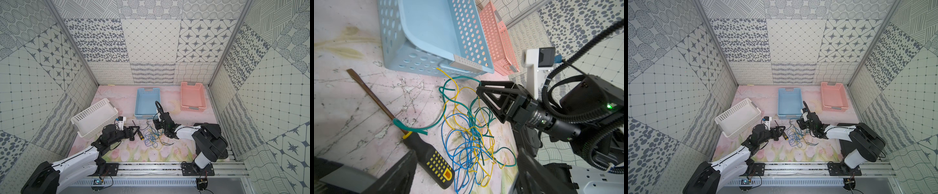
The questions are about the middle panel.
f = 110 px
> Where along the depth axis is the blue basket at (414, 62), counting from the camera?
Options: 8 cm | 16 cm
16 cm
> The screwdriver at (429, 158) and pixel (402, 40): which one is nearer to the camera?
Options: the screwdriver at (429, 158) | pixel (402, 40)
pixel (402, 40)
> How far into the scene is pixel (364, 81), counting from the camera?
Options: 32 cm | 9 cm | 13 cm | 21 cm
13 cm
> which one closer to camera, pixel (499, 142) or pixel (548, 114)?
Options: pixel (548, 114) | pixel (499, 142)
pixel (548, 114)
> What's the depth of pixel (583, 96) in this frame?
Options: 28 cm | 17 cm
17 cm
